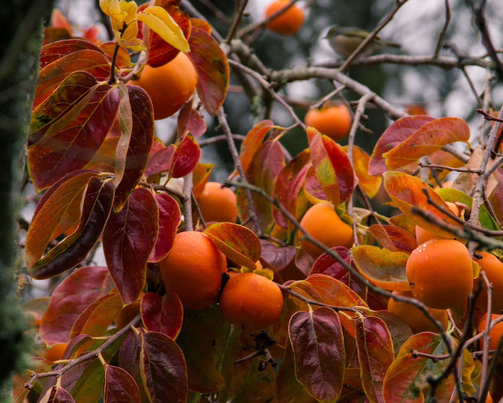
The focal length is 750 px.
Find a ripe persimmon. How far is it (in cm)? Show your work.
Pixel: (193, 270)
Edges: (190, 230), (196, 308)
Apparent span = sqrt((196 - 190)^2 + (308 - 230)^2) = 78 px
Actual span: about 6.9 cm
Distance from the camera = focal length * actual span / apparent span = 750 * 6.9 / 78 = 66.3 cm
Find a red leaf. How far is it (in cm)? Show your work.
Pixel: (136, 144)
Edges: (120, 210), (144, 90)
Apparent span = sqrt((144 - 120)^2 + (210 - 90)^2) = 122 px
Actual span: about 10.4 cm
Distance from the camera = focal length * actual span / apparent span = 750 * 10.4 / 122 = 63.9 cm
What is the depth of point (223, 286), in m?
0.696
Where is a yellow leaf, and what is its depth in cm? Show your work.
Pixel: (164, 27)
Edges: (144, 9), (189, 49)
Apparent span = sqrt((189 - 144)^2 + (49 - 9)^2) = 60 px
Actual span: about 5.2 cm
Distance from the camera = focal length * actual span / apparent span = 750 * 5.2 / 60 = 65.0 cm
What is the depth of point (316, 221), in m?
0.767
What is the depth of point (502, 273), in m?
0.652
